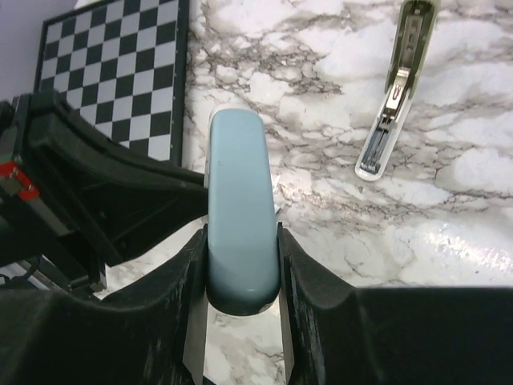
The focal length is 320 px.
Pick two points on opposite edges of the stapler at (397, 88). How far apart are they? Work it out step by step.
Actual span ≈ 2.9 cm
Edges: (386, 85), (413, 93)
Apparent span = √((413 − 386)² + (93 − 85)²) = 28 px
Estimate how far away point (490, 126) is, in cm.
31.3
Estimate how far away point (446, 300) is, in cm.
3.3
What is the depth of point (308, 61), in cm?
39.7
